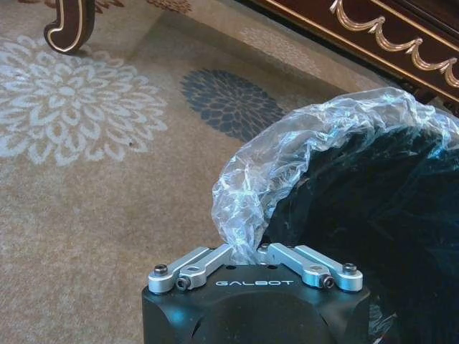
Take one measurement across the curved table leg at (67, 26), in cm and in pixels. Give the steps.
True span ≈ 10.8 cm
Edge pixels: (46, 26), (92, 26)
Apparent span = 92 − 46 = 46 px
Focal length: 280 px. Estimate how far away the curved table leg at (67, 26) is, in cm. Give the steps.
Depth = focal length × true span ÷ apparent span = 280 × 10.8 ÷ 46 = 65.7 cm
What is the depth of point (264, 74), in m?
1.141
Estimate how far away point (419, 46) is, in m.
0.654
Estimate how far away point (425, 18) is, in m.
0.609
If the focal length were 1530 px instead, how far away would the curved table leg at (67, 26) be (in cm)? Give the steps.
Depth = focal length × true span ÷ apparent span = 1530 × 10.8 ÷ 46 = 359.2 cm
